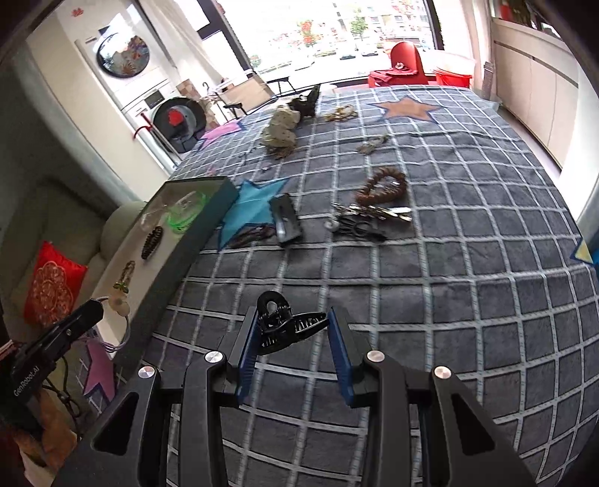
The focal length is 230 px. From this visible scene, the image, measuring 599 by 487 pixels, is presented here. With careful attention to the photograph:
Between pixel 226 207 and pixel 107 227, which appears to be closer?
pixel 226 207

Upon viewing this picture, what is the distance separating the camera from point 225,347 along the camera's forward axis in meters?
0.09

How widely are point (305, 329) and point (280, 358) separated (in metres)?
0.07

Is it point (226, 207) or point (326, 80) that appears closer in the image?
point (226, 207)

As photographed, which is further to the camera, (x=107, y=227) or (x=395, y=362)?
(x=107, y=227)

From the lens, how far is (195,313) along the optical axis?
0.23 m

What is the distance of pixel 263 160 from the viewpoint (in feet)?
1.18

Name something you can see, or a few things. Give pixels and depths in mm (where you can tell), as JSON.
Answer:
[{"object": "brown beaded ring", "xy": [382, 184]}, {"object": "black comb clip", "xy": [286, 221], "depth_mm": 247}, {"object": "red cushion", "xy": [52, 285]}, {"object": "grey checked cloth", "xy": [412, 300], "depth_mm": 160}, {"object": "pale flower charm", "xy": [121, 304], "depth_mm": 150}]

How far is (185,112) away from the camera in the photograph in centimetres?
146.0

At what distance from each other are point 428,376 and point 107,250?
911 mm

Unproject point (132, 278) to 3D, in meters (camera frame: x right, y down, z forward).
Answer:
(-0.266, 0.037, 0.314)

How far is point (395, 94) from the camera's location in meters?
0.37

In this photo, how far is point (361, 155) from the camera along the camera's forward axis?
27.9 centimetres

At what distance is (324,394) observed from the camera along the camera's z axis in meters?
0.14

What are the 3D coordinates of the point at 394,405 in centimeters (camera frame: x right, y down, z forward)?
(3.1, 4.5, 5.4)

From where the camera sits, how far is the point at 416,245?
0.18 m

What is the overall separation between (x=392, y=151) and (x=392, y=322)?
0.22 metres

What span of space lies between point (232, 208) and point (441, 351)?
0.961ft
